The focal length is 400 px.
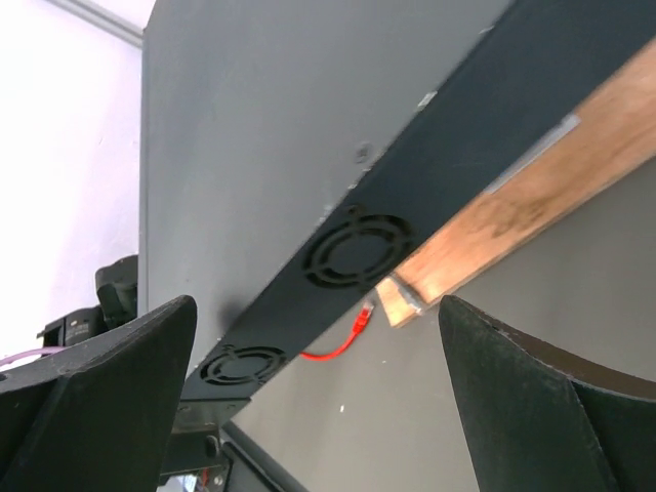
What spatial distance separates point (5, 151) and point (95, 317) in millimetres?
505

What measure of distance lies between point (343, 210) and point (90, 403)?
7.3cm

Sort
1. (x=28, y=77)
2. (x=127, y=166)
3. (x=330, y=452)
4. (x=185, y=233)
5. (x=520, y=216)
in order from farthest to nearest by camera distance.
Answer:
(x=127, y=166) → (x=28, y=77) → (x=330, y=452) → (x=520, y=216) → (x=185, y=233)

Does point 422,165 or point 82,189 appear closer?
point 422,165

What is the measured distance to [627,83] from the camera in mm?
337

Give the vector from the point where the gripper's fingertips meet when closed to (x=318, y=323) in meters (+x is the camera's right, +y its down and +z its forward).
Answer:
(0.000, 0.009, 0.010)

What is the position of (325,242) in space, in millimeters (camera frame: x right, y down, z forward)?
(-1, -2, 119)

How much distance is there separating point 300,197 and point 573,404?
8.5 cm

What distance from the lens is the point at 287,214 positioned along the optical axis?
127 millimetres

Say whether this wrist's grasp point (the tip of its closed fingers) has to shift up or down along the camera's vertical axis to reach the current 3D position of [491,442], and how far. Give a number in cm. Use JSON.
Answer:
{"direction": "down", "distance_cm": 3.0}

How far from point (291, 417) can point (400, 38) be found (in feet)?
1.85

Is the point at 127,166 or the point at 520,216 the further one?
the point at 127,166

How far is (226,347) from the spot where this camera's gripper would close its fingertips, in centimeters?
4.0

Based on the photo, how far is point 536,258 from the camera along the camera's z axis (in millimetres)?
371

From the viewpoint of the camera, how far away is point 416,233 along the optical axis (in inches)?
5.04

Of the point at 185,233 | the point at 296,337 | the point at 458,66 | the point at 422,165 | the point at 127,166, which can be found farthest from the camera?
the point at 127,166

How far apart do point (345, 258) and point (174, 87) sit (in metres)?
0.22

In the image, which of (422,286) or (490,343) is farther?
(422,286)

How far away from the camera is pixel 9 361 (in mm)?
451

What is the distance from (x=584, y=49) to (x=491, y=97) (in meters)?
0.02

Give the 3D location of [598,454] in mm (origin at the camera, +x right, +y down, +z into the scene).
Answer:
(44, 33, 64)

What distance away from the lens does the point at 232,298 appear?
0.15 meters

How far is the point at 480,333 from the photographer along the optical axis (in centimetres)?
11.1

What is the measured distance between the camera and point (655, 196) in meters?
0.31

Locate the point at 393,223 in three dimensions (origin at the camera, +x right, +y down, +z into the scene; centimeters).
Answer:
(2.0, -0.8, 12.1)

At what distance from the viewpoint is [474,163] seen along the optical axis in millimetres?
109

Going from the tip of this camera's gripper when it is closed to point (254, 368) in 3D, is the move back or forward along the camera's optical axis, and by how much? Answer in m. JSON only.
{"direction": "forward", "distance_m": 0.027}
